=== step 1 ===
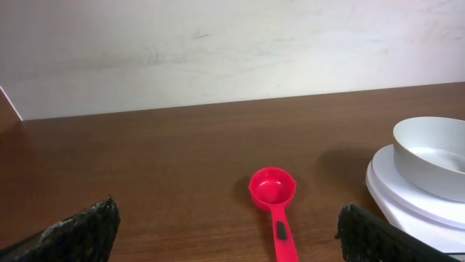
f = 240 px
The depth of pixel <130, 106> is 622 millimeters.
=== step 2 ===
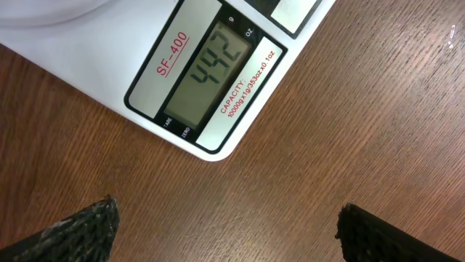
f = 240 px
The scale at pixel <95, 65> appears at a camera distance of 111 millimeters.
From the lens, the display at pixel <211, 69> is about 117 millimeters away.
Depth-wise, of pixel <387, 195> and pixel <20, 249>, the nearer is pixel <20, 249>.
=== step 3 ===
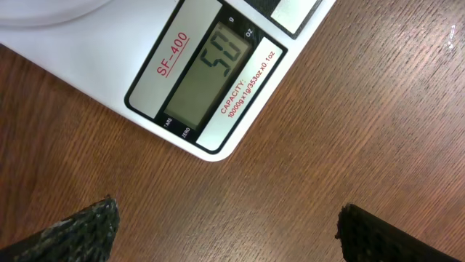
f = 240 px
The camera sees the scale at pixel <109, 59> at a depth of 110 millimeters.
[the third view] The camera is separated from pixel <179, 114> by 122 millimeters.
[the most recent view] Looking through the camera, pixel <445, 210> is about 163 millimeters away.
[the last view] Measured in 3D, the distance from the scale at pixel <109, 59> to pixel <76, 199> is 97 millimeters.
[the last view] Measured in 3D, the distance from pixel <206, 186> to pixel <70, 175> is 86 millimeters.
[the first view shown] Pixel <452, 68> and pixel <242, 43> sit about 548 millimeters from each other.
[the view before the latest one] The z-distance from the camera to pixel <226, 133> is 127 millimeters.
